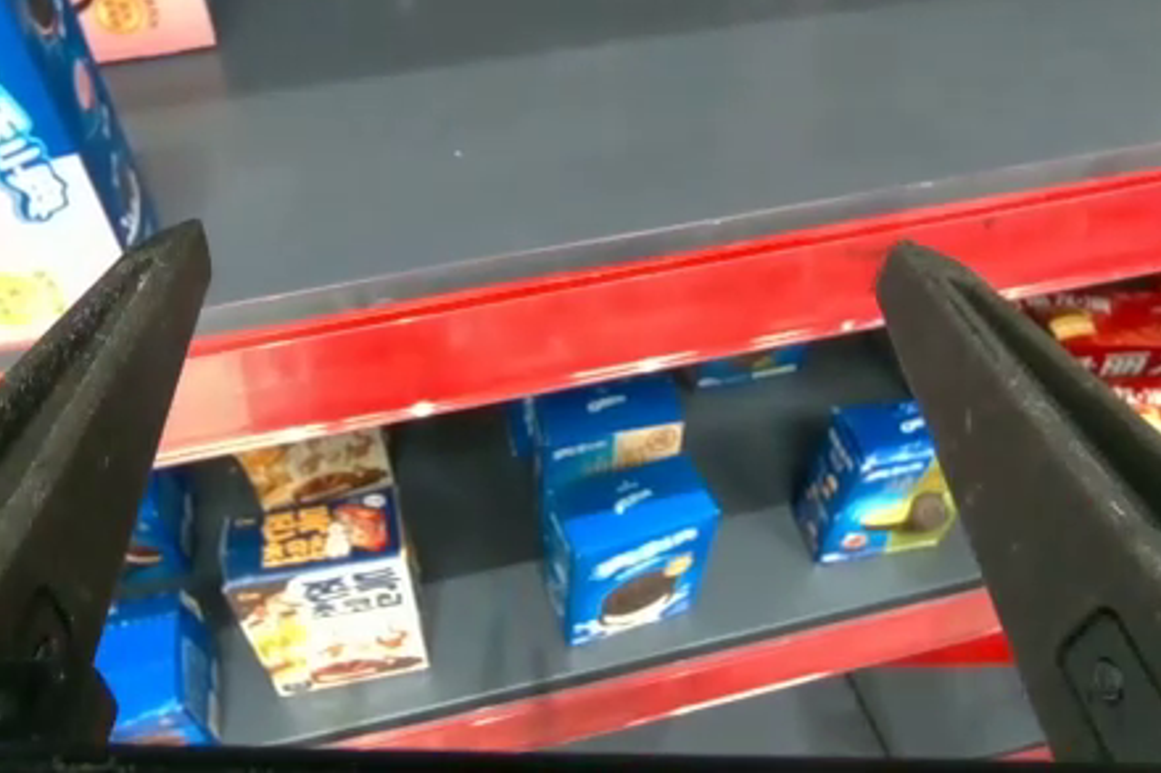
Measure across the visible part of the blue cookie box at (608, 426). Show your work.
Physical span ≈ 9.4 cm
Endpoints: (537, 444), (678, 409)
Span in pixels = √((678 - 537)² + (444 - 409)²) = 145 px
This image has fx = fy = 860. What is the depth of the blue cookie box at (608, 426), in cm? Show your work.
Depth = focal length × physical span / span in pixels = 860 × 9.4 / 145 = 55.8 cm
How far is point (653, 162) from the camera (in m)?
0.31
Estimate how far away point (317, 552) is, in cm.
49.1
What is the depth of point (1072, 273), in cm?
32.2
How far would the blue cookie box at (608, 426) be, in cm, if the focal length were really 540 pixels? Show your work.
Depth = focal length × physical span / span in pixels = 540 × 9.4 / 145 = 35.0 cm
